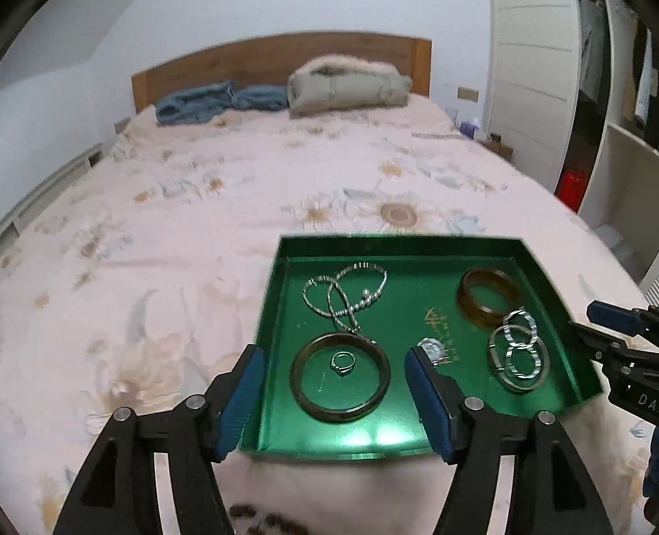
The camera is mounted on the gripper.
Is the distance from the camera to the green tray at pixel (276, 313) smaller than the distance from the camera to the grey jacket at pixel (346, 85)? (Y/N)
Answer: Y.
Does the camera see the point at (240, 157) at a greater distance than the floral bedspread at pixel (154, 252)? (Y/N)
Answer: Y.
Could you check if the point at (537, 140) is closer to the camera than 54 centimeters? (Y/N)
Answer: N.
Depth reading at the point at (245, 131)? A rough figure will do.
Answer: 92 centimeters.
